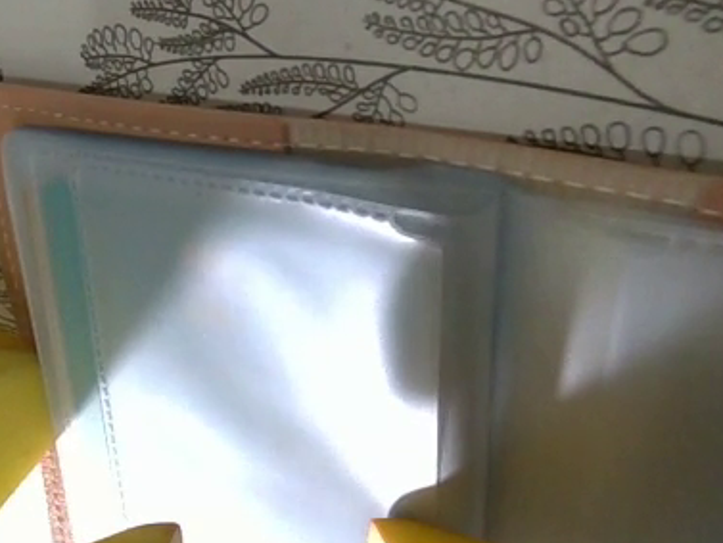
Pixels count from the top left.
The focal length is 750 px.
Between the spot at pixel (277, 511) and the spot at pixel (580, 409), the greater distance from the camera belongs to the spot at pixel (277, 511).
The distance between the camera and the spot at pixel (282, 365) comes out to 10.0 cm.
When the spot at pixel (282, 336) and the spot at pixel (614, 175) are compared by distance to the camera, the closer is the spot at pixel (614, 175).
